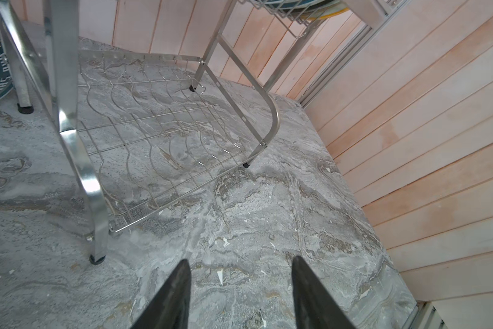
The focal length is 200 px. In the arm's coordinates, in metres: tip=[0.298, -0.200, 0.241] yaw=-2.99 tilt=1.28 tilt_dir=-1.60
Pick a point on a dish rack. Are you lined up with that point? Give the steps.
Dish rack: pixel (148, 135)
Going straight down, the gripper lands at: (143, 320)
Gap right in the image ≈ -0.072 m, ignoring height (the point only appears right of the landing spot because of the viewpoint)
Gap up in the image ≈ 0.247 m
Image right, in the arm's axes = (cos(yaw), sin(yaw)) = (cos(-2.99), sin(-2.99)) = (-0.989, -0.151)
Image up, in the arm's axes = (-sin(yaw), cos(yaw)) = (0.151, -0.989)
Move = gap right × image right + gap up × image up = -0.072 × (-0.989, -0.151) + 0.247 × (0.151, -0.989) = (0.109, -0.233) m
Goal = tip + move = (0.298, -0.200) + (0.109, -0.233) = (0.407, -0.433) m
Length of the move = √(0.109² + (-0.233)²) = 0.257 m
Lined up (within 0.02 m)? 0.257 ≥ 0.02, so no
